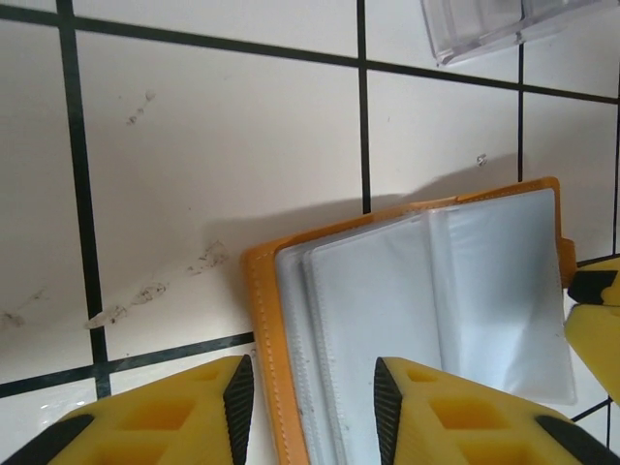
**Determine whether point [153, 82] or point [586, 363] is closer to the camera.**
Point [153, 82]

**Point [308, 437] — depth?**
137 mm

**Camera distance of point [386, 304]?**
144 mm

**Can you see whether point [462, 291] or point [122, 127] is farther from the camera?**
Point [462, 291]

